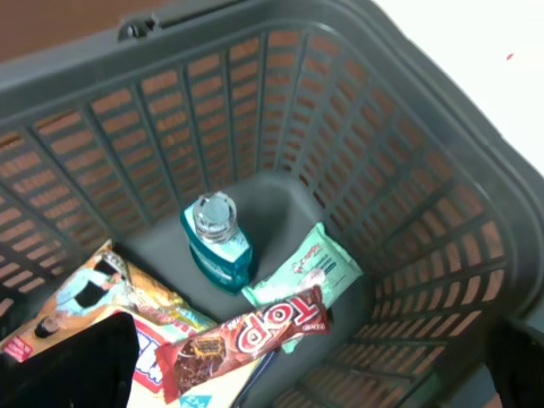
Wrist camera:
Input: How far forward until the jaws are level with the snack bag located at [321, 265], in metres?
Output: 0.28
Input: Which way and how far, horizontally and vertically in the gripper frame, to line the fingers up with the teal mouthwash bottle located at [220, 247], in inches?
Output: left 3, down 4
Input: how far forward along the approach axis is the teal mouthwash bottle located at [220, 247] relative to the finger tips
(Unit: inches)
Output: 7
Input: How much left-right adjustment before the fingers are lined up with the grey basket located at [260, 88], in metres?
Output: left 0.05
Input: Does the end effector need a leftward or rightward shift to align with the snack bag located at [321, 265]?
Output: right
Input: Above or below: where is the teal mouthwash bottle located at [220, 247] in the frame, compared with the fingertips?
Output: above
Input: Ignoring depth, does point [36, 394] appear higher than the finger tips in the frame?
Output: no
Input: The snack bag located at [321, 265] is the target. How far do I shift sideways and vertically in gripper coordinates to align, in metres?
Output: right 0.01, down 0.18
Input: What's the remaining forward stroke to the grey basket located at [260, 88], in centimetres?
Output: 29
